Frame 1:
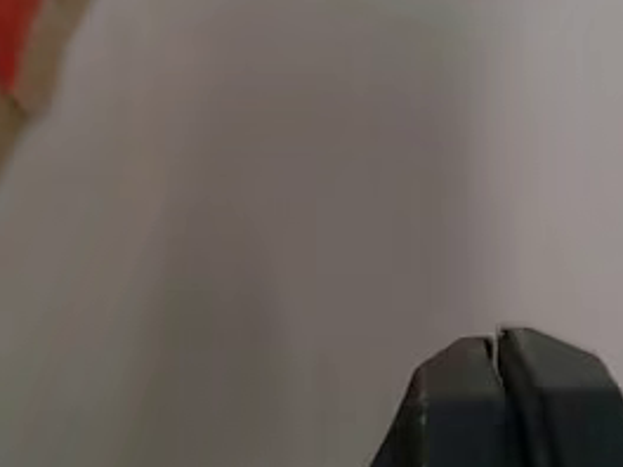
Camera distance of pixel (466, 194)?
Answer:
The estimated depth of pixel (466, 194) from the camera is 15.3 cm.
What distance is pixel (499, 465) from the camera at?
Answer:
The z-distance from the camera to pixel (499, 465) is 6.5 cm.
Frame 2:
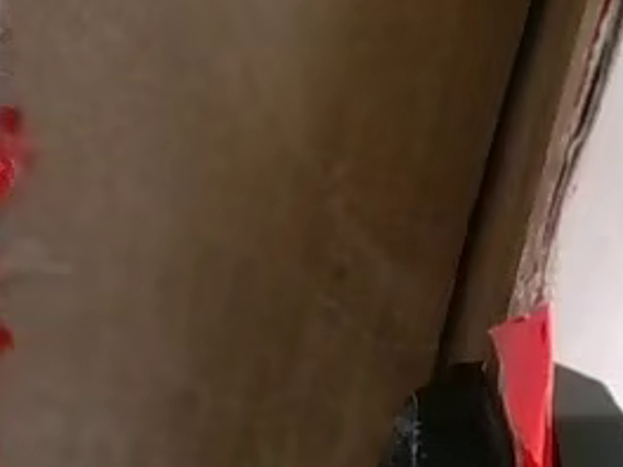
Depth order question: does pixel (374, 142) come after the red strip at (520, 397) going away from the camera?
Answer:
yes
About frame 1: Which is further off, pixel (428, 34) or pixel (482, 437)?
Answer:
Seen from the camera, of pixel (428, 34) and pixel (482, 437) the further one is pixel (428, 34).
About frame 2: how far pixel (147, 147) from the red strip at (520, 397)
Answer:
The distance from pixel (147, 147) to the red strip at (520, 397) is 3.8 cm.
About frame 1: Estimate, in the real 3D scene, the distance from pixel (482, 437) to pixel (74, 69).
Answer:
The estimated distance from pixel (74, 69) to pixel (482, 437) is 12.4 cm.
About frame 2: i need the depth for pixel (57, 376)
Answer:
The estimated depth of pixel (57, 376) from the camera is 8.6 cm.
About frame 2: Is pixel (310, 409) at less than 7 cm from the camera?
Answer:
no
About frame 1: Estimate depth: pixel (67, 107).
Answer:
The distance from the camera to pixel (67, 107) is 16.6 cm.
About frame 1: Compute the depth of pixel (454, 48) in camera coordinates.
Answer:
Pixel (454, 48) sits 17.1 cm from the camera.
